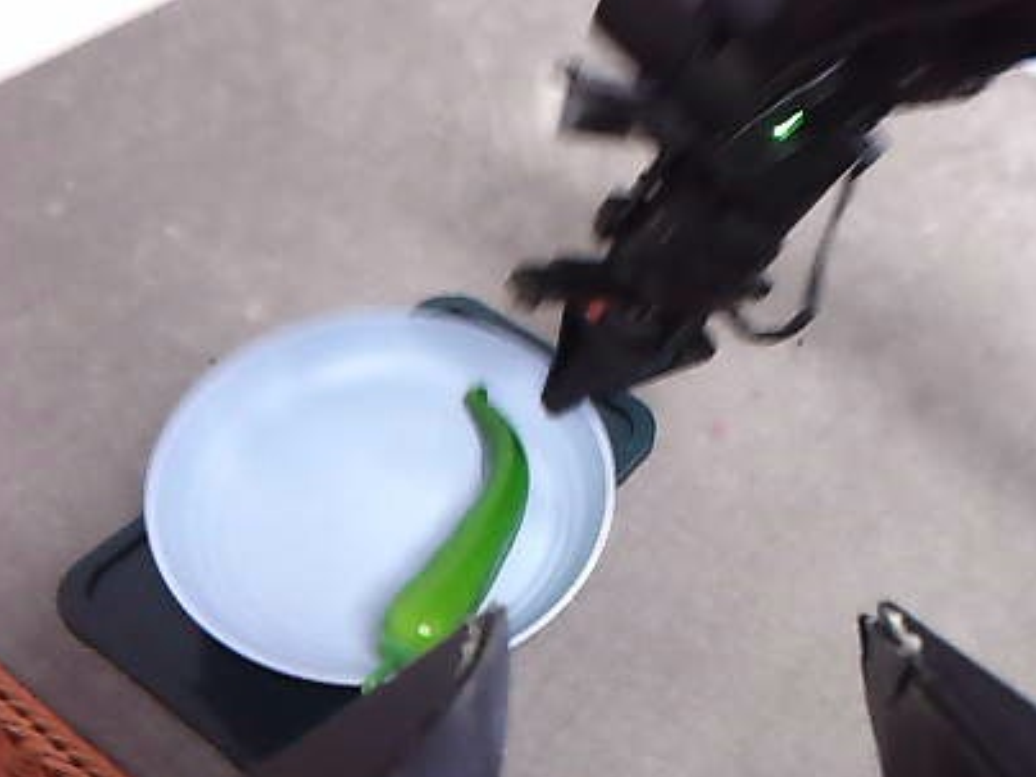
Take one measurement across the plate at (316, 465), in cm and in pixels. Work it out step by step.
Physical size ≈ 21.1 cm
Opposite edges: (153, 547), (606, 434)
Apparent size = √((606 − 153)² + (547 − 434)²) = 467 px
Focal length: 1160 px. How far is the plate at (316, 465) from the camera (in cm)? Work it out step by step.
Distance = focal length × physical size ÷ apparent size = 1160 × 21.1 ÷ 467 = 52.4 cm
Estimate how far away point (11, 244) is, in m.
0.675
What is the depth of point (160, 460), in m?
0.545
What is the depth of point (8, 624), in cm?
52.3
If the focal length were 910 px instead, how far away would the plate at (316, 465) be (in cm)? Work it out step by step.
Distance = focal length × physical size ÷ apparent size = 910 × 21.1 ÷ 467 = 41.1 cm
